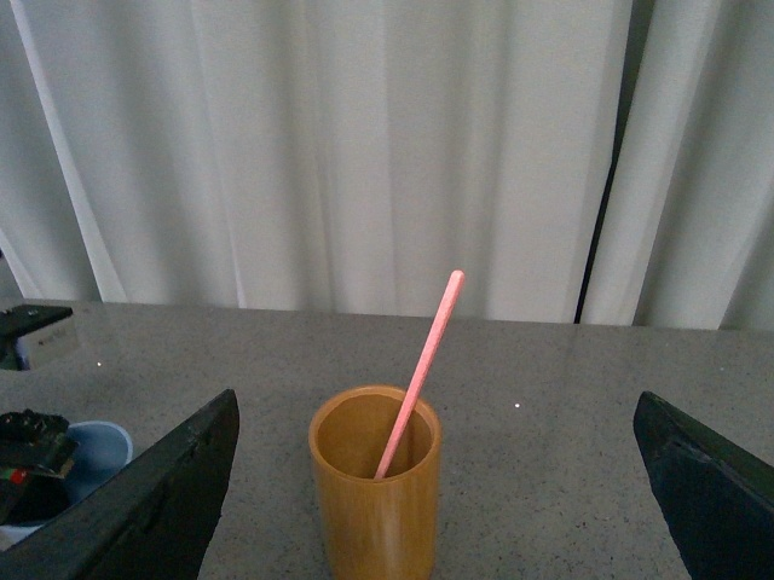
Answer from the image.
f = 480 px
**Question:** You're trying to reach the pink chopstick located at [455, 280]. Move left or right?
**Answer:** right

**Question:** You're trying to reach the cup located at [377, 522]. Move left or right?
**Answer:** left

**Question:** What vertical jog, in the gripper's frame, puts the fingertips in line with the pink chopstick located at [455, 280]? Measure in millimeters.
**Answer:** down: 60 mm

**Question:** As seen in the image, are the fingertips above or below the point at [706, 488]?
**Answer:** above

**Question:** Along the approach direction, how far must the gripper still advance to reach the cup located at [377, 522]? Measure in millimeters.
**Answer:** approximately 98 mm

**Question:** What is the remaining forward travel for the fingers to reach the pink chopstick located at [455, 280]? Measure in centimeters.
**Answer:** approximately 16.5 cm

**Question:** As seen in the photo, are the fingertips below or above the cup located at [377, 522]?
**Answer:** above

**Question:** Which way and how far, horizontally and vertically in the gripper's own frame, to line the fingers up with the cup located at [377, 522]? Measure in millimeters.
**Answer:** left: 14 mm and down: 181 mm

